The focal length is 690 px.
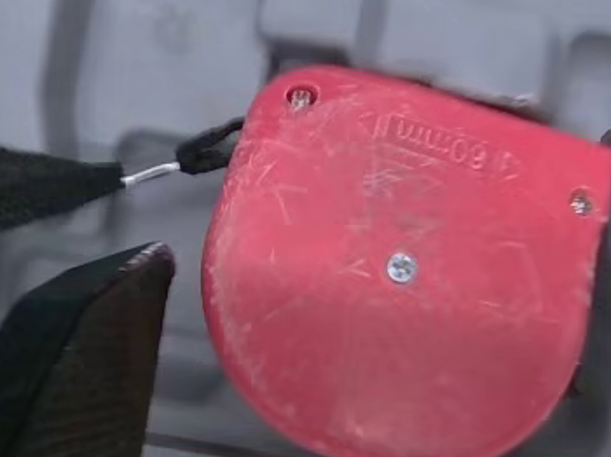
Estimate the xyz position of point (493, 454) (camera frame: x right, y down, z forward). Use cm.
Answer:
(2.6, 3.2, 9.4)

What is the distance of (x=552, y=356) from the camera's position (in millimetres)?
95

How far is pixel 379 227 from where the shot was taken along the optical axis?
97 millimetres

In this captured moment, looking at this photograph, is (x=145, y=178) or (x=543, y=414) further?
(x=145, y=178)

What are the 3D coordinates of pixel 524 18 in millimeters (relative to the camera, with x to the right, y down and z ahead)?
(36, -35, 110)

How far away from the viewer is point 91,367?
0.072 m

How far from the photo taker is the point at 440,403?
0.094 metres

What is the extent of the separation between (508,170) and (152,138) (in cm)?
5.9

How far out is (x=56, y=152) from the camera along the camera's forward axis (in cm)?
11.5

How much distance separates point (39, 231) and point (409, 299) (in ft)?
0.209

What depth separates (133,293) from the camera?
86 mm

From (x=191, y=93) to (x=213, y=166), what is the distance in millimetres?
13

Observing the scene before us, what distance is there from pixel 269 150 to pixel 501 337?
4.3 cm

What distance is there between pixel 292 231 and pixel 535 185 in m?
0.036

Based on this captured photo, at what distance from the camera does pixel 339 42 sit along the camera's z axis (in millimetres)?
112

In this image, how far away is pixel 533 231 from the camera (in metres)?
0.098

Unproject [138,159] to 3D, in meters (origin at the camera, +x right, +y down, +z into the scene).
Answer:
(-0.028, -0.012, 0.118)

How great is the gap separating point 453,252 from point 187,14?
0.196 feet

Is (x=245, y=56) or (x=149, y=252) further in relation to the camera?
(x=245, y=56)

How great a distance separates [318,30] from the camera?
112mm
